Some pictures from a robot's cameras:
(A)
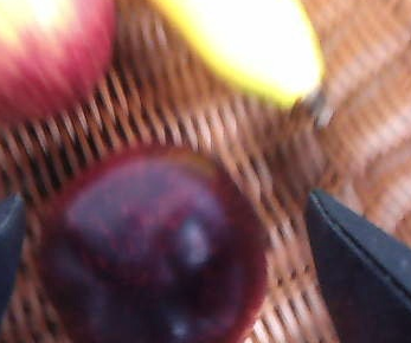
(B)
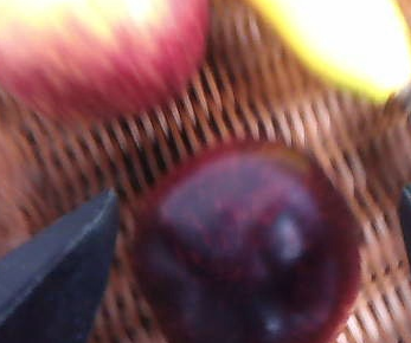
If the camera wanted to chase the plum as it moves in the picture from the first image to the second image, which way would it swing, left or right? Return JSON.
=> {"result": "right"}
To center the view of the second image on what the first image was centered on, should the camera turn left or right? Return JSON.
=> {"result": "right"}
